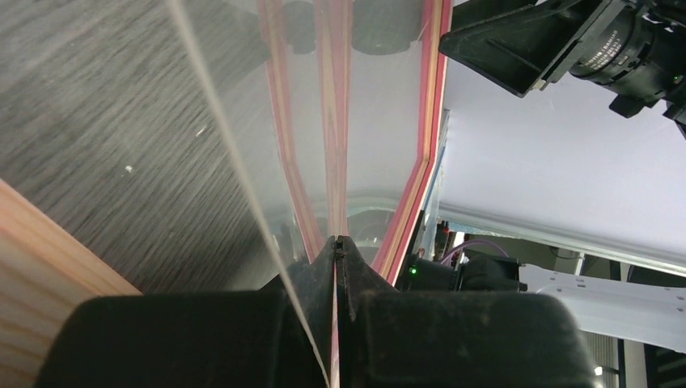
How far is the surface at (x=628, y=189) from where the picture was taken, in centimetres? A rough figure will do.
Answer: That's 63 centimetres.
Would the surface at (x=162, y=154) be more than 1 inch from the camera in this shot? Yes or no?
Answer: yes
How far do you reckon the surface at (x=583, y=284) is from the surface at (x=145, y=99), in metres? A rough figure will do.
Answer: ~0.49 metres
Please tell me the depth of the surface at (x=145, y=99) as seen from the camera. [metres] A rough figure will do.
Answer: Close to 0.07 metres.
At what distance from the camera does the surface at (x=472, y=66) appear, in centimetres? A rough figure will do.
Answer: Approximately 28 centimetres.
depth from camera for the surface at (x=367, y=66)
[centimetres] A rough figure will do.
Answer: 20 centimetres or so.
